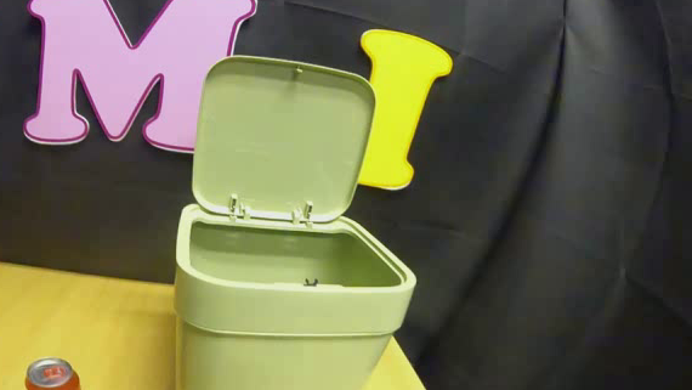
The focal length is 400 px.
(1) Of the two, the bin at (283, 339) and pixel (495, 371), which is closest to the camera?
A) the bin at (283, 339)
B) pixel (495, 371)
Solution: A
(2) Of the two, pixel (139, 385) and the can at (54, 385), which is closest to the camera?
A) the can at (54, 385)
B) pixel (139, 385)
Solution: A
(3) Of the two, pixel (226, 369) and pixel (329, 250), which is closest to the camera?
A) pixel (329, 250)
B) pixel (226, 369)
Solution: B
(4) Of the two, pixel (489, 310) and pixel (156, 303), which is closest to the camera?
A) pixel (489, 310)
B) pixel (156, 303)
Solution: B
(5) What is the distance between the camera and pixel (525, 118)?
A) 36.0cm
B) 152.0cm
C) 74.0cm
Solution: C
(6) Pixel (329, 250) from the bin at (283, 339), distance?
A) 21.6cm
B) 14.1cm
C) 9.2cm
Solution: A
